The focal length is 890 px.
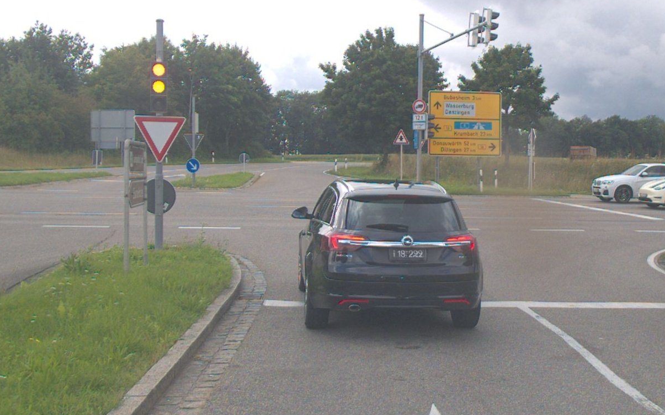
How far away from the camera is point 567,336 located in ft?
28.5

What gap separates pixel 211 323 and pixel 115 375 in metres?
2.23

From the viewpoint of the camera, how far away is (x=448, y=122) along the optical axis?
131ft

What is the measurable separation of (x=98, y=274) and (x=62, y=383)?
5.44 metres

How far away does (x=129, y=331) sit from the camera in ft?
24.2

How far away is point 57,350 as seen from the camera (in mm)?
6871

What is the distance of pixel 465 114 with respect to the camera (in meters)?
40.0

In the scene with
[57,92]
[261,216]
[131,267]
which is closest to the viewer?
[131,267]

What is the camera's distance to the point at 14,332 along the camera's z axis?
7515 mm

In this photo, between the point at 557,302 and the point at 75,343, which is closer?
the point at 75,343

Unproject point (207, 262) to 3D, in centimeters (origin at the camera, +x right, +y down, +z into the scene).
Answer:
(-179, 76, 1313)

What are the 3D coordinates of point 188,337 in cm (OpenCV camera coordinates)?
(-124, 107, 791)

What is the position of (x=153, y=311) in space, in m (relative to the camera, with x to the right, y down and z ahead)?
(-1.68, 0.94, 8.66)

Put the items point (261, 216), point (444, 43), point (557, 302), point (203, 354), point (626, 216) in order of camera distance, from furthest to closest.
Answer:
point (444, 43) → point (626, 216) → point (261, 216) → point (557, 302) → point (203, 354)

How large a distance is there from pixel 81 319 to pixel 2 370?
1.56 meters

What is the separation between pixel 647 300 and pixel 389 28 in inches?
2415

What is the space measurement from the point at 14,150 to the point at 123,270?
180 feet

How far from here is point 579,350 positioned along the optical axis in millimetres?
7909

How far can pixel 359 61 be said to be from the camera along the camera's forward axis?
229 feet

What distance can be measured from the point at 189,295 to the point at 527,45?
50.4 metres

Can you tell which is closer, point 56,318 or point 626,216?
point 56,318

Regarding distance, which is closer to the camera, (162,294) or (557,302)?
(162,294)

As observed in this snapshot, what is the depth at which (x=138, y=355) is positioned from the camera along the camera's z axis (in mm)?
7015
